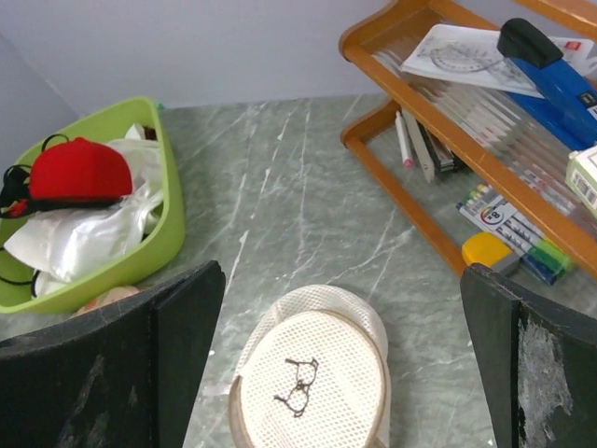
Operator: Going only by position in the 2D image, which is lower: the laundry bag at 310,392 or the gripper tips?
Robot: In the 2D image, the laundry bag at 310,392 appears lower than the gripper tips.
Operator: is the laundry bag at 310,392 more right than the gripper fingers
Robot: no
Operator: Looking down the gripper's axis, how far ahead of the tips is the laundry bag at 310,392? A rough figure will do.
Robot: Around 2 in forward.
